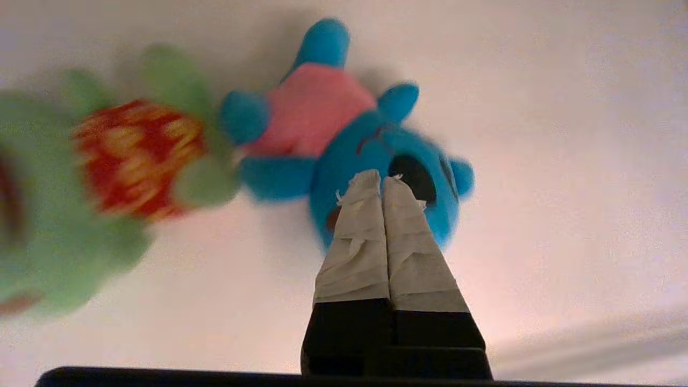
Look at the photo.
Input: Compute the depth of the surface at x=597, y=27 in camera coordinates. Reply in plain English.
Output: I'd estimate 41.2 cm.
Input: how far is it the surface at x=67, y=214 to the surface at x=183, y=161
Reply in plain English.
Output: 6.7 cm
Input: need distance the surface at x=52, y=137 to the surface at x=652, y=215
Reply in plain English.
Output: About 53.4 cm.
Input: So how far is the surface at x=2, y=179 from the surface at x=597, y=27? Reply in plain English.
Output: About 56.9 cm.
